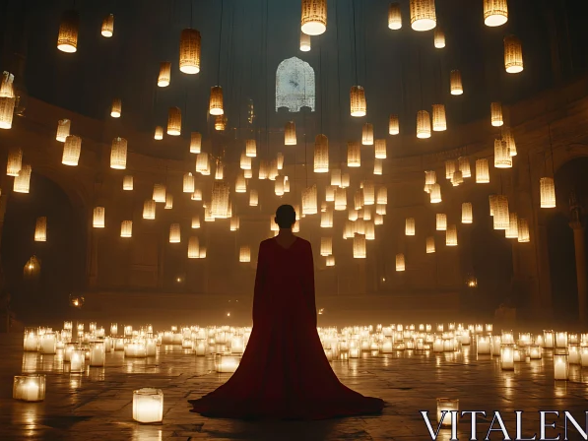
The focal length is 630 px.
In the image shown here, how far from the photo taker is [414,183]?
22.9 meters

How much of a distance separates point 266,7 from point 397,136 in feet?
23.7

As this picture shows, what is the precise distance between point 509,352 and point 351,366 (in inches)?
77.3

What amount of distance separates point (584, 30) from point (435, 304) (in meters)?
9.63

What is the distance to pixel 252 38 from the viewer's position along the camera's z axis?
2491 centimetres

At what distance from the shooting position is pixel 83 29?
20842 millimetres

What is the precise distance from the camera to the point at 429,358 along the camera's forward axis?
31.0ft

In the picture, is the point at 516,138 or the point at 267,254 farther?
the point at 516,138

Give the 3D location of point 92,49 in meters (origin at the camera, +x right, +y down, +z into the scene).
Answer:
(-6.81, -5.77, 21.23)

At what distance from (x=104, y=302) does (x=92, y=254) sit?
66.2 inches

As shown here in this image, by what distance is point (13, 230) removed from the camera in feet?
71.2

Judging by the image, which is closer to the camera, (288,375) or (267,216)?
(288,375)

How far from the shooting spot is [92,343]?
7.62m

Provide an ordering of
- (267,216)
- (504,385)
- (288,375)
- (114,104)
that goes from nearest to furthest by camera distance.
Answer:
(288,375) < (504,385) < (114,104) < (267,216)

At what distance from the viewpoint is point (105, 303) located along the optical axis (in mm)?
20551

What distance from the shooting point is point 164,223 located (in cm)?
2258

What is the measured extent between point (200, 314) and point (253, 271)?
301cm

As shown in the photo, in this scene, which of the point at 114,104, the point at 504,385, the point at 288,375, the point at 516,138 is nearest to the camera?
the point at 288,375

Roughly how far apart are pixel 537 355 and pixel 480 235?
1370 cm

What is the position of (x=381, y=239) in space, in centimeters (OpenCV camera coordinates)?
(320, 70, 2302)

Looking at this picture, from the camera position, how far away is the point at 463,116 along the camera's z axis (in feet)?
73.9

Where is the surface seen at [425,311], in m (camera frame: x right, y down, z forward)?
(4.46, 3.08, 21.36)

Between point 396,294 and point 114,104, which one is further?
point 396,294
